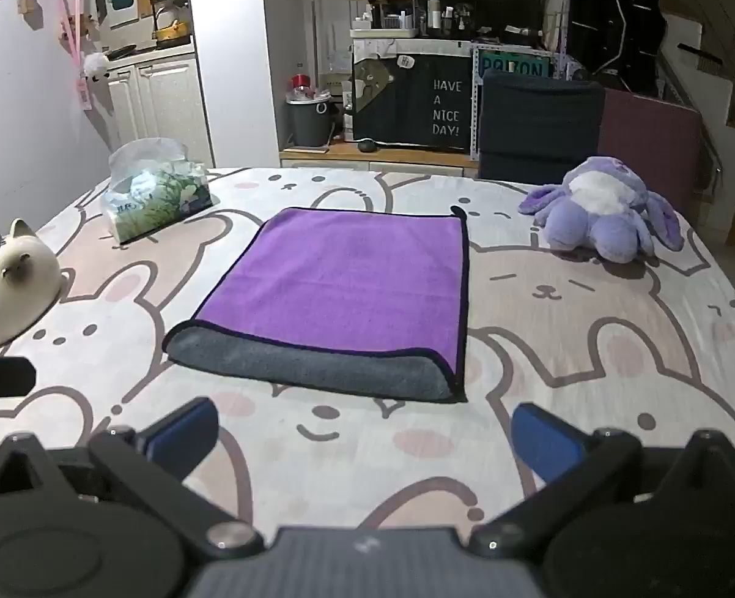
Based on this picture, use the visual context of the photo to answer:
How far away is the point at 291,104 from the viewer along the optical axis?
2283 mm

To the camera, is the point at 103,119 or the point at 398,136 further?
the point at 398,136

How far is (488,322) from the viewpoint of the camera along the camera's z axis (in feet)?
1.571

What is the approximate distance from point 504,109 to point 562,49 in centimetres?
93.0

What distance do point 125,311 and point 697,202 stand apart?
2610 millimetres

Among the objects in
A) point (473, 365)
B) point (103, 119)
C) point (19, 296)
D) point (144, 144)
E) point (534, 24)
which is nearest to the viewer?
point (473, 365)

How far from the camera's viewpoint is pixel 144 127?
2.486m

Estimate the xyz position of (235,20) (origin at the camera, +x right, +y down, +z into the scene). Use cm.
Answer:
(-68.0, -143.8, 196.7)

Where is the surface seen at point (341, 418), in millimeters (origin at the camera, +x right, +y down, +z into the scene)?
(-23, 104, 386)

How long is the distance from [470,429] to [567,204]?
36.5 cm

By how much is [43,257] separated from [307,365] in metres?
0.423

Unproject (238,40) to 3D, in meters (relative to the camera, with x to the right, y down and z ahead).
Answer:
(-0.671, -1.350, 2.035)

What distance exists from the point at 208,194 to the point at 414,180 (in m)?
0.358

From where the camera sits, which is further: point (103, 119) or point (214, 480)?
point (103, 119)

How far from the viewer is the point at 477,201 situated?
707 mm

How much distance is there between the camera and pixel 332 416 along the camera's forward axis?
0.390 m

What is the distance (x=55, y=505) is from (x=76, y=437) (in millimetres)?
397

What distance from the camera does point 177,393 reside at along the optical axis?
1.347 ft

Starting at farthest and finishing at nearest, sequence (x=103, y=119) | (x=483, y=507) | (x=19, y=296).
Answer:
1. (x=103, y=119)
2. (x=19, y=296)
3. (x=483, y=507)

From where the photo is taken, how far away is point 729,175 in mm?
1805

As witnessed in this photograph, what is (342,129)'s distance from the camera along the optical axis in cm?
249.6

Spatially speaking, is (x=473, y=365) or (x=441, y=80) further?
(x=441, y=80)

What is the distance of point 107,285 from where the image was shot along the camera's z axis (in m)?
0.562
